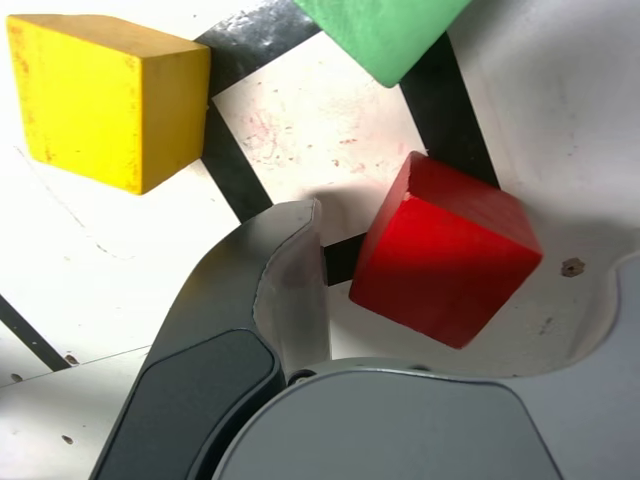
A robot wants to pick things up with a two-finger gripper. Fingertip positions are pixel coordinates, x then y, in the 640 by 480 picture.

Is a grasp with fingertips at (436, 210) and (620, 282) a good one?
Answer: No

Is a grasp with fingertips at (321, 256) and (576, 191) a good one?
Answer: Yes

